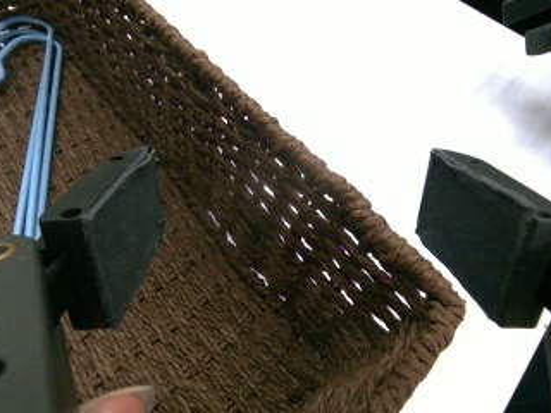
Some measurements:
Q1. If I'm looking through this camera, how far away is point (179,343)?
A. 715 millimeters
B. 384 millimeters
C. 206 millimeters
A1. C. 206 millimeters

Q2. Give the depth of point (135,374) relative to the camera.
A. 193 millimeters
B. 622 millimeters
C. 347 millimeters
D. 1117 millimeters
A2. A. 193 millimeters

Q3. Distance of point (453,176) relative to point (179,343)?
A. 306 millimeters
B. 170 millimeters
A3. B. 170 millimeters

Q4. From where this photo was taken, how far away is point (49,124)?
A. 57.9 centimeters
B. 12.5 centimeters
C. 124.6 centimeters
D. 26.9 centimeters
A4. D. 26.9 centimeters

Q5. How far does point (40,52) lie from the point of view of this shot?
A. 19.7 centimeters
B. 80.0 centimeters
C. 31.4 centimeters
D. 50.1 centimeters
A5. C. 31.4 centimeters

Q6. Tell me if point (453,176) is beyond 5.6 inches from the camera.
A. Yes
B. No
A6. B. No

